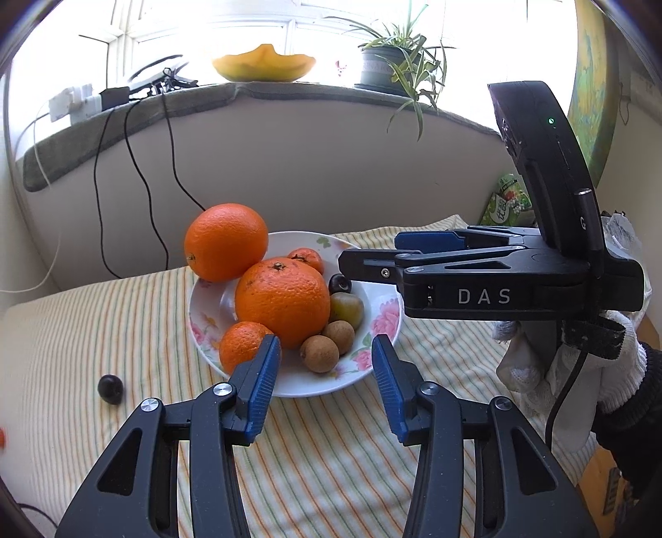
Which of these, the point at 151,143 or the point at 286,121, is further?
the point at 286,121

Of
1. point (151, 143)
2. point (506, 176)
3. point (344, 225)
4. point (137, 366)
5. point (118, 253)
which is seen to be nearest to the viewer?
point (137, 366)

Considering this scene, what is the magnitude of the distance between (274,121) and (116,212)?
0.951 ft

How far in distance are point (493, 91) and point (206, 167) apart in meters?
0.378

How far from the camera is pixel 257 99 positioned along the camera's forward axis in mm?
300

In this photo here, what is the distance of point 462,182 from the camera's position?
574mm

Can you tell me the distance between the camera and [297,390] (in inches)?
5.69

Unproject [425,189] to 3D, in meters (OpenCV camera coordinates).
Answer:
(0.232, -0.203, 0.542)

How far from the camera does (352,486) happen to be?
0.121 metres

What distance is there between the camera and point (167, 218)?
34.6 centimetres

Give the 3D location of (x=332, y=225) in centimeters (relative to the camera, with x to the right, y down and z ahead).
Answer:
(1.2, -10.1, 50.6)

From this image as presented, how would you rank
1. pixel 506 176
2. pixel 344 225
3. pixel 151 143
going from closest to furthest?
pixel 151 143
pixel 344 225
pixel 506 176

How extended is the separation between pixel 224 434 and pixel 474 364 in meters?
0.220

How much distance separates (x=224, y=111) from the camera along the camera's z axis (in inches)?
11.45

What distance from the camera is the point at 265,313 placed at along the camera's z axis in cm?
16.1

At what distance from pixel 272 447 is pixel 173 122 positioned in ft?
1.308

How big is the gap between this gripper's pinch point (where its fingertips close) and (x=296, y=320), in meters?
0.040

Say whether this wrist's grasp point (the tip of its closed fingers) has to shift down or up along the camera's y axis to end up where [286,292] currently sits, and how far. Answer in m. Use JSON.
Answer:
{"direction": "up", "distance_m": 0.024}

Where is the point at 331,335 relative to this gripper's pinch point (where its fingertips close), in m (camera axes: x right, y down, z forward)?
(0.004, 0.008, 0.050)

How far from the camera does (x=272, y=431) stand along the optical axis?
0.488 feet

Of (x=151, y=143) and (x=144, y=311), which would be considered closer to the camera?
(x=144, y=311)

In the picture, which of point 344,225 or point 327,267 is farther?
point 344,225

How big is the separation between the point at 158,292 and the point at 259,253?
129 millimetres

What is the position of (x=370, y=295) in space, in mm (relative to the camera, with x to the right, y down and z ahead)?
(40, 18, 227)

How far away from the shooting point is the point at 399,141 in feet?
1.430

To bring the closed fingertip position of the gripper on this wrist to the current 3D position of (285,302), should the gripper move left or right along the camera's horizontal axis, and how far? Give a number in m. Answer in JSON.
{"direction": "left", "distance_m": 0.026}

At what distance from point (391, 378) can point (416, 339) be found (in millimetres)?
153
